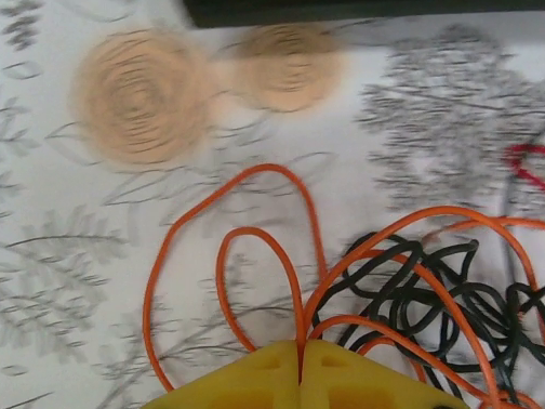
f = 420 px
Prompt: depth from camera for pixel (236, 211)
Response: 12 centimetres

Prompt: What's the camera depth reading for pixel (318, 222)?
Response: 11 centimetres

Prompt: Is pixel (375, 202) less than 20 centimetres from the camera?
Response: yes

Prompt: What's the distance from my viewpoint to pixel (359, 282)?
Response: 11 centimetres

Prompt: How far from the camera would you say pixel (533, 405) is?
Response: 11 centimetres

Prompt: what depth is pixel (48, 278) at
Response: 12 centimetres

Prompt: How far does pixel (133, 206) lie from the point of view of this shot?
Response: 12 centimetres

